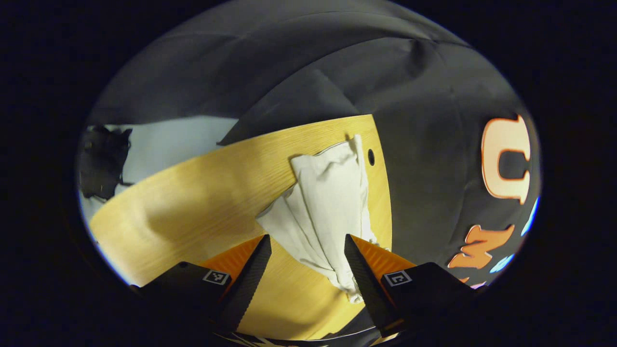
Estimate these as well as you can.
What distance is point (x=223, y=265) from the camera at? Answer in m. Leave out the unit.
0.08
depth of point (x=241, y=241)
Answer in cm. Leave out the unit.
15
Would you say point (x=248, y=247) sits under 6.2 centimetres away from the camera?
No
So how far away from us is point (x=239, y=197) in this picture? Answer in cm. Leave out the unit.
15
